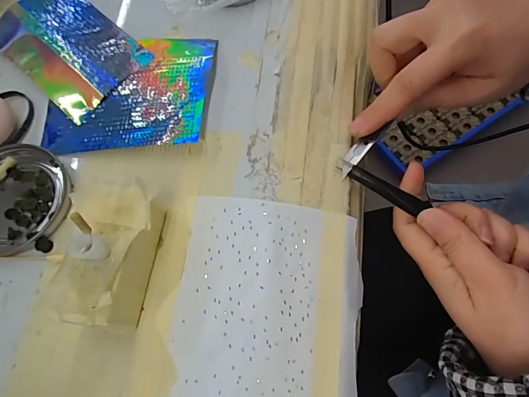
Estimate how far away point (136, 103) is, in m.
0.251
